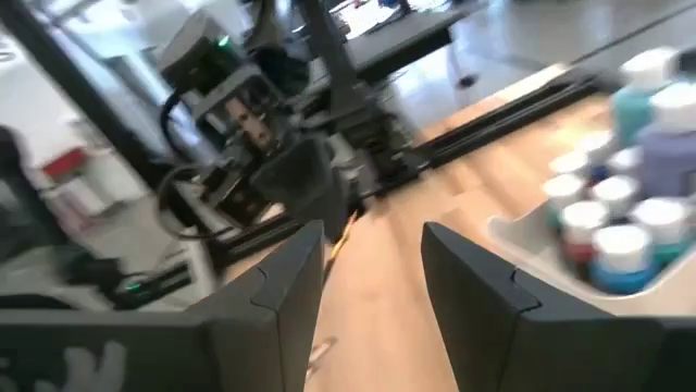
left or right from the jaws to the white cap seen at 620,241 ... right
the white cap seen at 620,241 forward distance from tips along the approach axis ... 115 mm
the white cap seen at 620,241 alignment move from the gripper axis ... right: 175 mm / down: 55 mm
